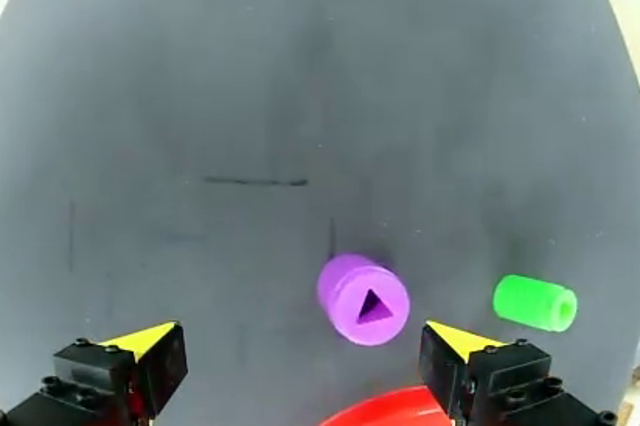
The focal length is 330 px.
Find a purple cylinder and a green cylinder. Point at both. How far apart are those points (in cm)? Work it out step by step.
Purple cylinder: pixel (365, 302), depth: about 12.7 cm
Green cylinder: pixel (524, 300), depth: about 14.9 cm
Offset across the image: about 9.4 cm
Depth offset = 14.9 - 12.7 = 2.2 cm
Total distance = sqrt(offset across the image^2 + depth offset^2) = sqrt(9.4^2 + 2.2^2) = 9.7 cm
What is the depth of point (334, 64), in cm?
17.4
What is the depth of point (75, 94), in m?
0.168
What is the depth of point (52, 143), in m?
0.166
